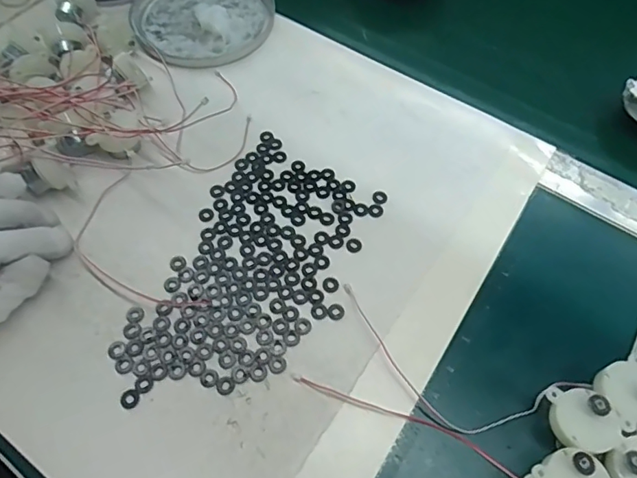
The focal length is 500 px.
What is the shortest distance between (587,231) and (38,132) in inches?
15.56

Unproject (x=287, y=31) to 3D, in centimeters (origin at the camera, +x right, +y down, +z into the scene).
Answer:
(-2.8, -19.0, 44.0)

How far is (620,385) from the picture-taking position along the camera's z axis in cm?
28.3

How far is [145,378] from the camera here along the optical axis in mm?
298

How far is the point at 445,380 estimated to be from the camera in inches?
11.99

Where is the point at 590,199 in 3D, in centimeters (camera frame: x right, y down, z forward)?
(20.1, -3.0, 36.9)

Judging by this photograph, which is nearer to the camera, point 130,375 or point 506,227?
point 130,375

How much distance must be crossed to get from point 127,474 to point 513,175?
321 millimetres

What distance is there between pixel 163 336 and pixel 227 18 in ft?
0.959

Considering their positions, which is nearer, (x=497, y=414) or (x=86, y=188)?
(x=497, y=414)

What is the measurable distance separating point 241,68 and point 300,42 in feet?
0.192

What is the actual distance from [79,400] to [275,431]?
4.49 inches

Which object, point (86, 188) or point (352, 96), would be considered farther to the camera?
point (352, 96)

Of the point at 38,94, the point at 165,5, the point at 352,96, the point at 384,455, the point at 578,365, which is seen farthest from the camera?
the point at 165,5

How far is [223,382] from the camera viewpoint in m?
0.299

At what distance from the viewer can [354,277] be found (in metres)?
0.333

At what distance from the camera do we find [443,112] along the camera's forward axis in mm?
406

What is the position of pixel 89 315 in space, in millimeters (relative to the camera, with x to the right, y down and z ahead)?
(-144, 47, 313)

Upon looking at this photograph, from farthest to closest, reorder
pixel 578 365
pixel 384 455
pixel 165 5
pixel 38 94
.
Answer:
pixel 165 5
pixel 38 94
pixel 578 365
pixel 384 455

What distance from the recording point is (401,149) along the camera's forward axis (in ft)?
1.269

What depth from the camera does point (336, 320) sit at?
32.1 centimetres

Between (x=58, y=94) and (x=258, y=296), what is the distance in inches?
8.18

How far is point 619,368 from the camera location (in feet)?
0.945
